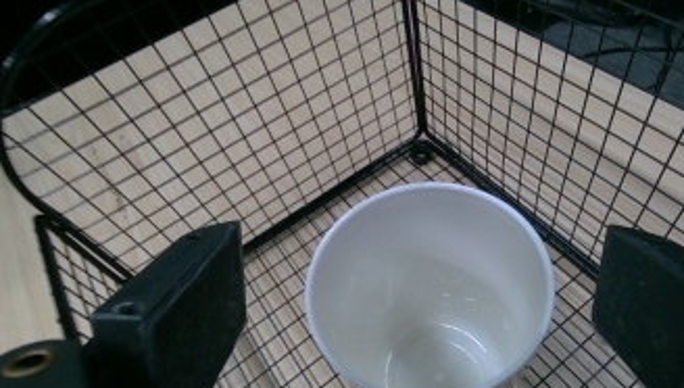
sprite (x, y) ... not in the image
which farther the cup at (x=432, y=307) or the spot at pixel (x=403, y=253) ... the cup at (x=432, y=307)
